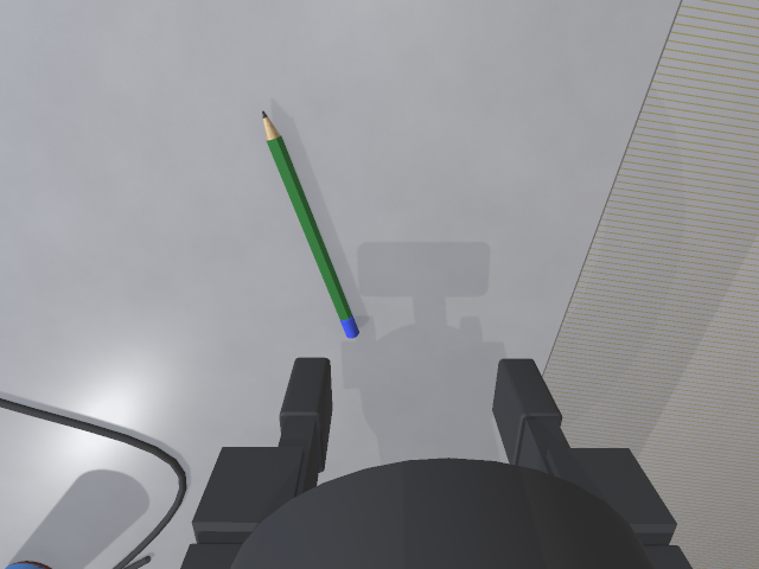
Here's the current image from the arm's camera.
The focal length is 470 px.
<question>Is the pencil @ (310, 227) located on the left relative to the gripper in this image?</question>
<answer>yes</answer>
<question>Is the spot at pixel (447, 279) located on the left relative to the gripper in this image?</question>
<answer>no</answer>
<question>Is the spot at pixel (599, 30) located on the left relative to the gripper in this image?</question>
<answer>no</answer>
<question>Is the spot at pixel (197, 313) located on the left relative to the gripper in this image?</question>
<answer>yes</answer>
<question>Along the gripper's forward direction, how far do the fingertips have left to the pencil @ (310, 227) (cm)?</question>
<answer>14.9cm</answer>
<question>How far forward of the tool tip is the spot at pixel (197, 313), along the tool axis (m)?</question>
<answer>0.161m</answer>
